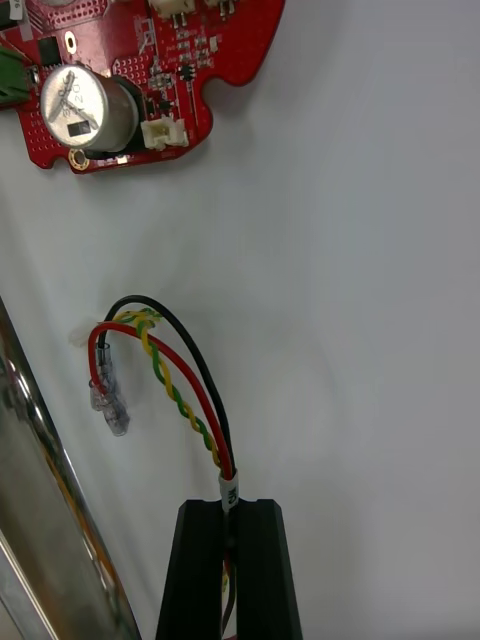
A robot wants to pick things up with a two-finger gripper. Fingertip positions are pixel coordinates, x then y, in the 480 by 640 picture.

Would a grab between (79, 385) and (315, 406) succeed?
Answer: Yes

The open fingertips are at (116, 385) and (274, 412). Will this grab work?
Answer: Yes

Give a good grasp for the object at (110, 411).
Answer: [[88, 384], [296, 354]]

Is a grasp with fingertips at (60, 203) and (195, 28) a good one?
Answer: Yes

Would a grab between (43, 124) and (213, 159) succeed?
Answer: Yes

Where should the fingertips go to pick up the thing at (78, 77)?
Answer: [[116, 17], [133, 198]]

